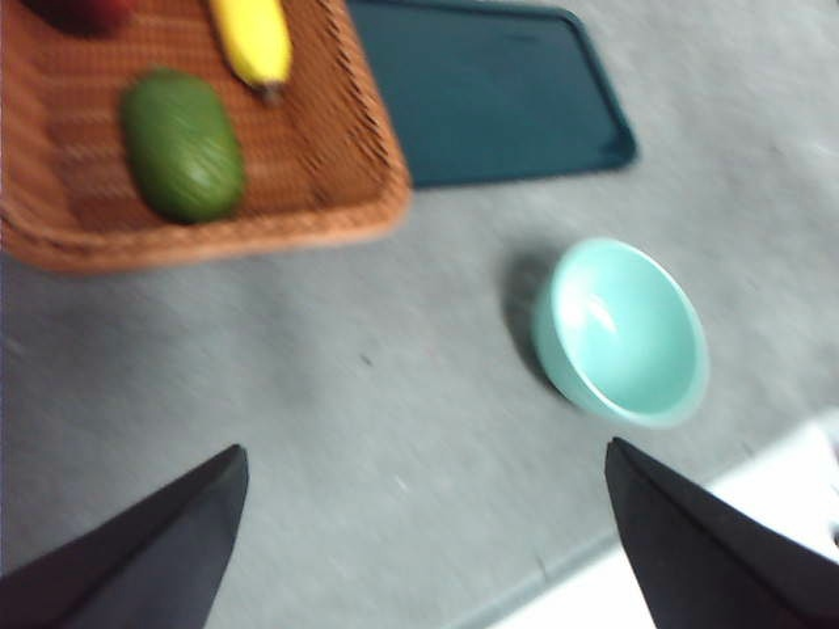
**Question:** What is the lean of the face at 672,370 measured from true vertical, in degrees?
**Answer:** approximately 22°

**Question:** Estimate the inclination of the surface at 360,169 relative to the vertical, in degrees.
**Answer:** approximately 23°

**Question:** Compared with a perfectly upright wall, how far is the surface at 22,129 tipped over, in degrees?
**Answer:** approximately 22°

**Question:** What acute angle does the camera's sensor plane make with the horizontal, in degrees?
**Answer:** approximately 33°

